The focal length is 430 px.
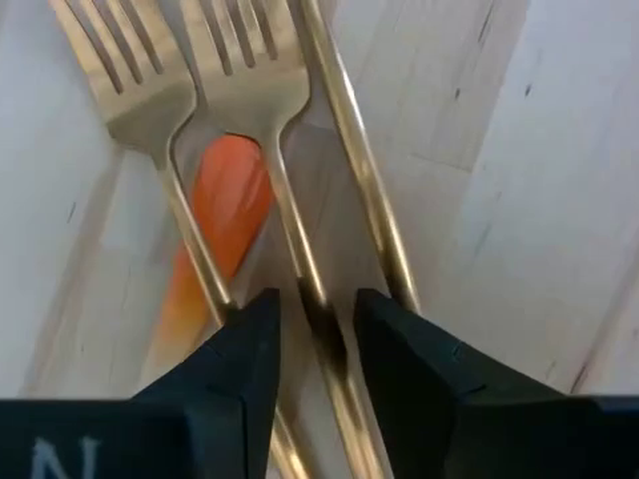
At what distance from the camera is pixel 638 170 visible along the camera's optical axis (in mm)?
102

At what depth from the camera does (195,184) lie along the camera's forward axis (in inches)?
4.35

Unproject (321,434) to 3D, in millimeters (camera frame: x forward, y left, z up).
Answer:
(111, 0, -50)

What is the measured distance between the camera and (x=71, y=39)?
4.28 inches

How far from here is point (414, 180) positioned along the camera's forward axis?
10.6 centimetres

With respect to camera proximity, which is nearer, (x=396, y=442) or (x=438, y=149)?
(x=396, y=442)

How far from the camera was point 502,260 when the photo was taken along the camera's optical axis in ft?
0.347

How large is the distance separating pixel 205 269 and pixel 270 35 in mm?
61

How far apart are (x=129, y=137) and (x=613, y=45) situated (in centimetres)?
11.7

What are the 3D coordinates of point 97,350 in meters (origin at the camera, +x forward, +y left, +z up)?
(0.117, 0.062, -0.031)

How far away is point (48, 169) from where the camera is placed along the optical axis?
0.116m

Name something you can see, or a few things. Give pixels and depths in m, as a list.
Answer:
- orange handle (224, 200): 0.109 m

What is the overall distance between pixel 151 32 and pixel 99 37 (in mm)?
15

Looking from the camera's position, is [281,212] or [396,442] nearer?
[396,442]

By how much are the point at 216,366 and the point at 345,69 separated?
0.075 meters

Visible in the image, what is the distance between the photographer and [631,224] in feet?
0.337

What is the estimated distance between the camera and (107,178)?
11.4 centimetres
